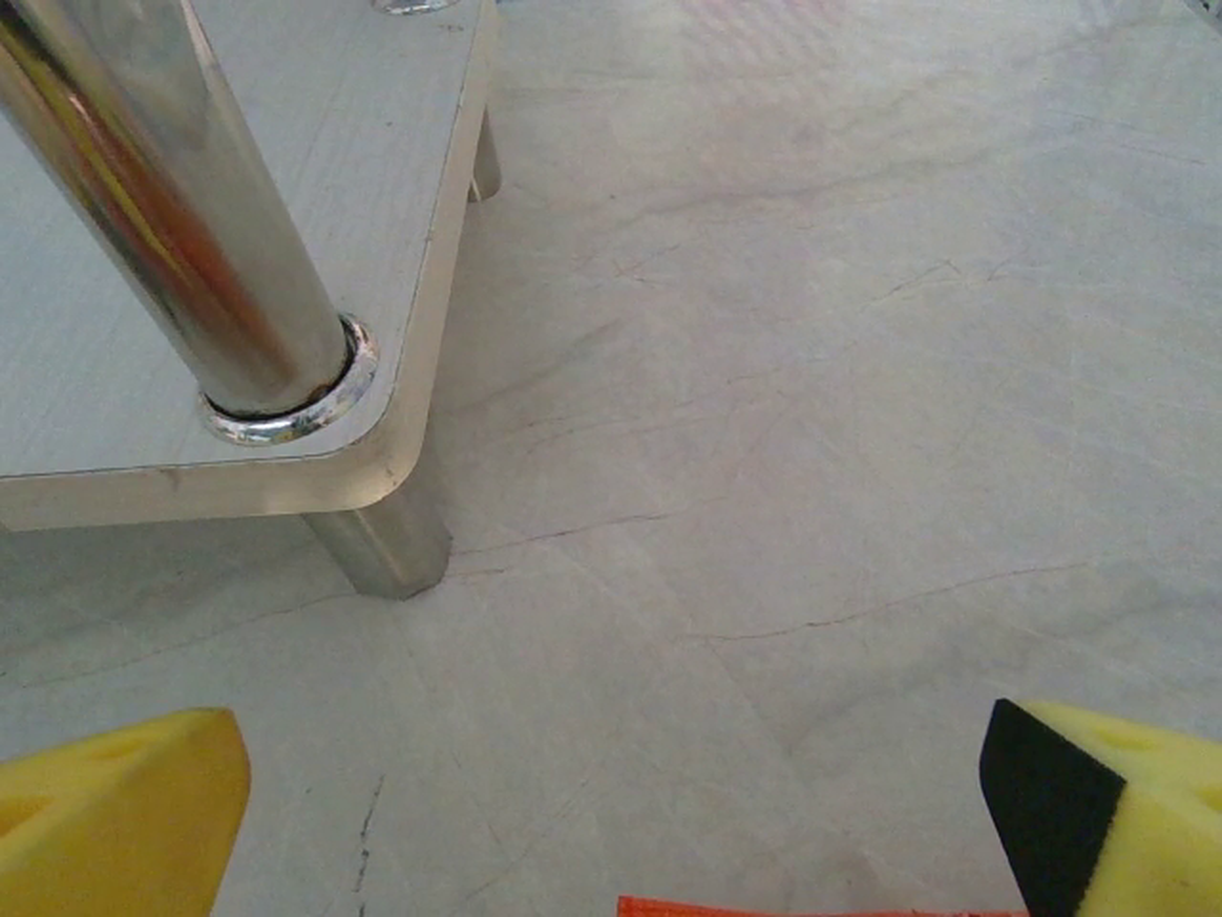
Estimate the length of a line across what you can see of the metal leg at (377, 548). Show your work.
True span ≈ 2.5 cm
Opposite edges: (338, 562), (444, 525)
Span in the image = √((444 − 338)² + (562 − 525)²) = 112 px
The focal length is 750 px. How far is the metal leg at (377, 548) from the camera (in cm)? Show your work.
Depth = focal length × true span ÷ span in the image = 750 × 2.5 ÷ 112 = 16.7 cm
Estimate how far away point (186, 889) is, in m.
0.081
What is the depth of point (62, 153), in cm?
8.6
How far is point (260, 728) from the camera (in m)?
0.159
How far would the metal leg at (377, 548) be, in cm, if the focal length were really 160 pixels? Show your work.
Depth = focal length × true span ÷ span in the image = 160 × 2.5 ÷ 112 = 3.6 cm
